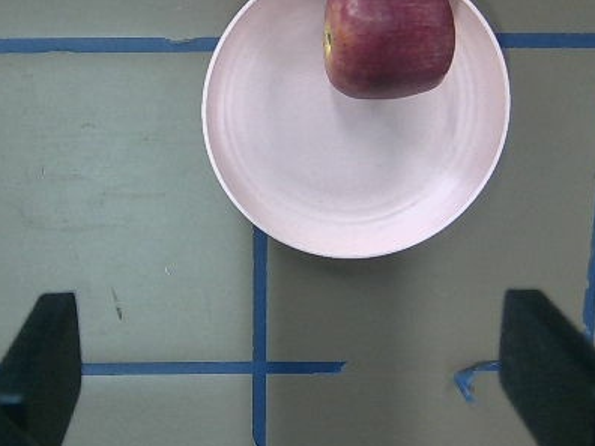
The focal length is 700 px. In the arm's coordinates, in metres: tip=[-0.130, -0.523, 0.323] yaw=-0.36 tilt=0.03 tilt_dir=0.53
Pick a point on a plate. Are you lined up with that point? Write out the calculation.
Plate: pixel (346, 173)
Where the gripper would land: (257, 112)
Offset right in the image ≈ 0.059 m
Offset up in the image ≈ -0.043 m
Image right, in the arm's axes = (cos(yaw), sin(yaw)) = (cos(-0.36), sin(-0.36)) = (0.936, -0.352)
Image up, in the arm's axes = (-sin(yaw), cos(yaw)) = (0.352, 0.936)
Move = offset right * image right + offset up * image up = 0.059 * (0.936, -0.352) + (-0.043) * (0.352, 0.936) = (0.040, -0.061) m
Goal = tip + move = (-0.130, -0.523) + (0.040, -0.061) = (-0.090, -0.584) m
Length of the move = sqrt(0.040^2 + (-0.061)^2) = 0.073 m
Lined up (within 0.02 m)? 0.073 >= 0.02, so no
